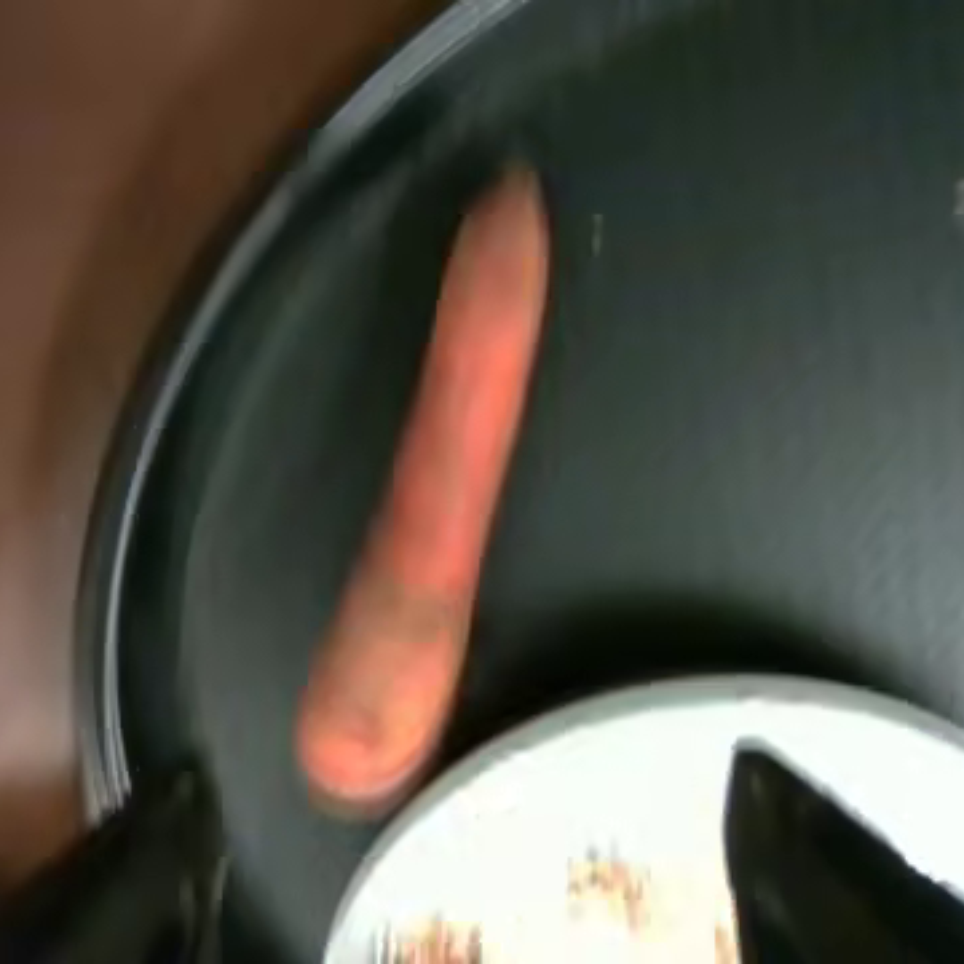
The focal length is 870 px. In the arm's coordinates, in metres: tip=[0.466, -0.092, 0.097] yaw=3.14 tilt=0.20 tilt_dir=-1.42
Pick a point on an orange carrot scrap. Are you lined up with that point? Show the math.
Orange carrot scrap: pixel (437, 483)
Going straight down, the gripper lands at: (490, 543)
Offset right in the image ≈ -0.010 m
Offset up in the image ≈ 0.014 m
Image right, in the arm's axes = (cos(yaw), sin(yaw)) = (cos(3.14), sin(3.14)) = (-1.000, 0.002)
Image up, in the arm's axes = (-sin(yaw), cos(yaw)) = (-0.002, -1.000)
Move = offset right × image right + offset up × image up = -0.010 × (-1.000, 0.002) + 0.014 × (-0.002, -1.000) = (0.010, -0.014) m
Goal = tip + move = (0.466, -0.092) + (0.010, -0.014) = (0.476, -0.106) m
Distance to move = √(0.010² + (-0.014)²) = 0.017 m
Lined up (within 0.02 m)? 0.017 < 0.02, so yes
